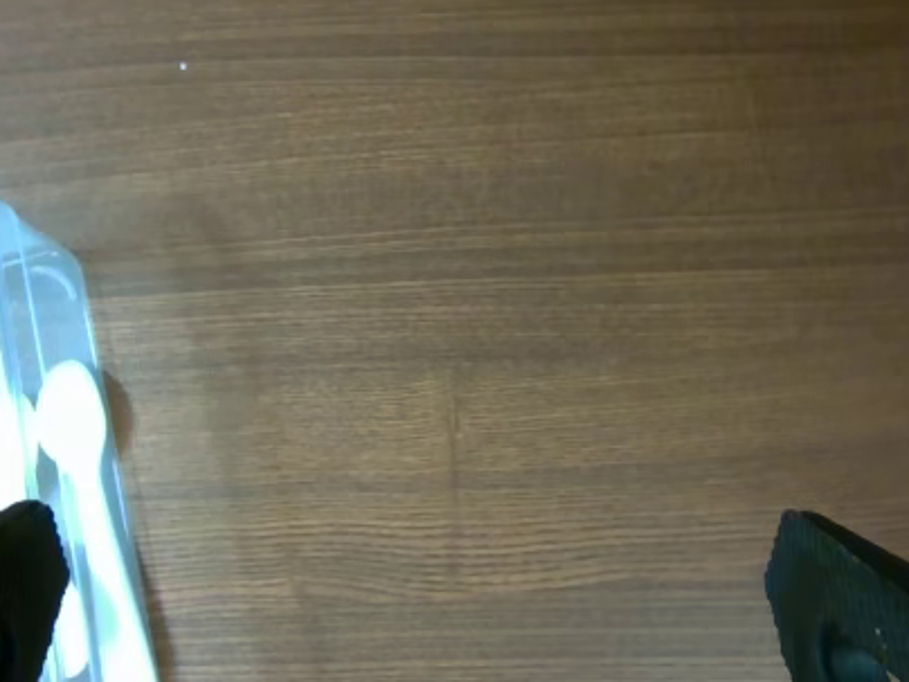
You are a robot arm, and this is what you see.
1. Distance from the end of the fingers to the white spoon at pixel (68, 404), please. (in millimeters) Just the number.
297
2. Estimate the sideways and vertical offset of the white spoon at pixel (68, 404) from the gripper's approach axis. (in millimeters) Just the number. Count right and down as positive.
-164, 126
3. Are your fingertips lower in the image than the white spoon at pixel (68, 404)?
yes
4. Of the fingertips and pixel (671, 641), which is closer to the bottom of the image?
pixel (671, 641)
